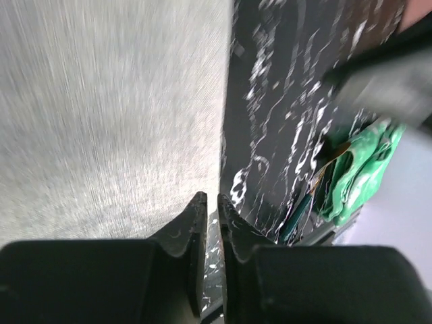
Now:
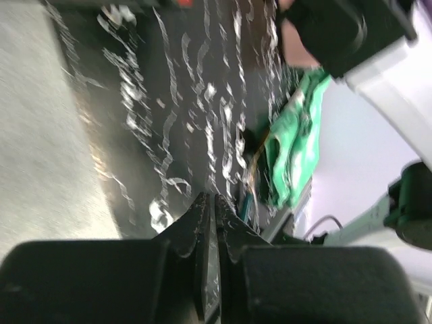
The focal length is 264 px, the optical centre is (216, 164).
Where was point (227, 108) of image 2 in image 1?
[321, 108]
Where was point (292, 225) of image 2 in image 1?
[330, 243]
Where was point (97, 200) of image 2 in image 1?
[205, 152]
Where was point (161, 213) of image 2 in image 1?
[241, 183]
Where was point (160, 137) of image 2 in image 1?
[265, 116]
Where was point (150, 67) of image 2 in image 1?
[280, 51]
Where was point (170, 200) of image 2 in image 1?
[250, 175]
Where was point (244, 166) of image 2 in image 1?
[313, 168]
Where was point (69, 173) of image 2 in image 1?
[196, 122]
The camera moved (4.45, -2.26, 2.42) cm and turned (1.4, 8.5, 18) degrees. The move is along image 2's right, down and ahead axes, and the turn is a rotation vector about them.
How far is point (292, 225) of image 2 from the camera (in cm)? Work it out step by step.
Match in image 1: (330, 243)
Lens distortion: small
Without the rotation = (330, 243) rotated by (-1.4, -8.5, -18) degrees = (306, 214)
Parallax in x = 306 − 292 = 14 px
Pixels from centre = 306 − 216 = 90 px
Depth = (focal length × move right − pixels from centre × move ahead) / parallax = (264 × 4.45 − 90 × 2.42) / 14 = (1174.8 − 217.8) / 14 = 957 / 14 = 68.4 cm
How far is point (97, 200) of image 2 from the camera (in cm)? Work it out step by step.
Match in image 1: (205, 152)
Lens distortion: small
Without the rotation = (205, 152) rotated by (-1.4, -8.5, -18) degrees = (164, 168)
Parallax in x = 164 − 97 = 67 px
Pixels from centre = 164 − 216 = -52 px
Depth = (focal length × move right − pixels from centre × move ahead) / parallax = (264 × 4.45 − (-52) × 2.42) / 67 = (1174.8 − (-125.84)) / 67 = 1300.64 / 67 = 19.4 cm
